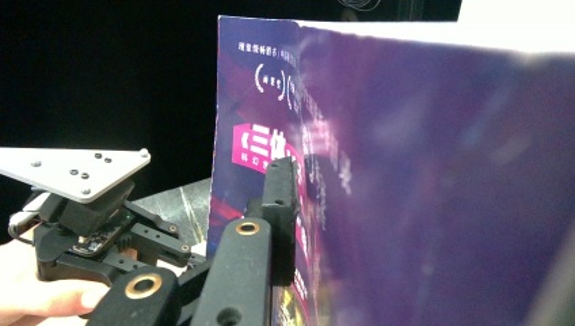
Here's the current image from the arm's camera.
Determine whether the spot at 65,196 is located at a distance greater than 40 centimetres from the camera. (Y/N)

N

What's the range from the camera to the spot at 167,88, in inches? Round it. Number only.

45

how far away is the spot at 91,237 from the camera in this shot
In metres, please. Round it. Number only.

0.20

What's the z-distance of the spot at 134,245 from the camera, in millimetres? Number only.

233

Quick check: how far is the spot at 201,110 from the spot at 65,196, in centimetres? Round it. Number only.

114

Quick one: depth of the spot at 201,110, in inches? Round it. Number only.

49

